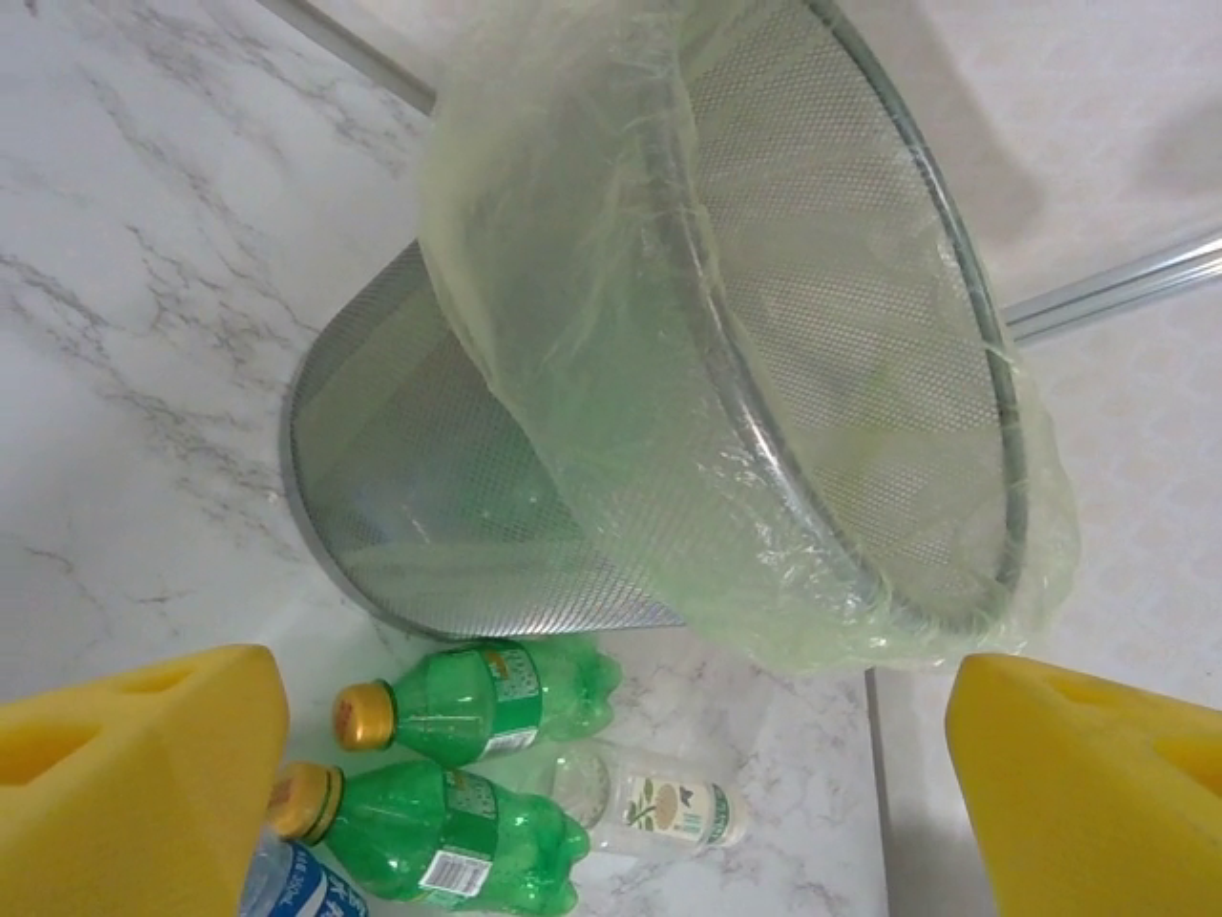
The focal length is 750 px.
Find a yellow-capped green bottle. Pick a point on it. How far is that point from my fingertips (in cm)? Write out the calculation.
Where the fingertips would meet: at (616, 688), depth ≈ 9.5 cm
Yellow-capped green bottle: at (482, 698), depth ≈ 36.4 cm
Forward = object depth - fingertip depth = 36.4 - 9.5 = 26.9 cm
Right of the fingertips ≈ -6.3 cm
Down from the fingertips ≈ 8.9 cm
Total distance = √(forward² + right² + down²) = √(26.9² + (-6.3)² + 8.9²) = 29.0 cm
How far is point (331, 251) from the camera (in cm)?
43.9
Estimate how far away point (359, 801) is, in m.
0.325
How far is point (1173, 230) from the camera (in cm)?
67.9
